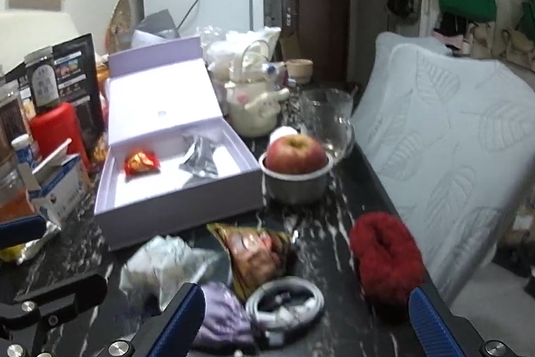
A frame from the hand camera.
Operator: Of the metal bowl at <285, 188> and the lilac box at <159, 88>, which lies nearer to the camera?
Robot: the metal bowl
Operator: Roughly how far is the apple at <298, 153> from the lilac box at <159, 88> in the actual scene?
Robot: 38.8 centimetres
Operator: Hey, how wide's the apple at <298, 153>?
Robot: 7.5 centimetres
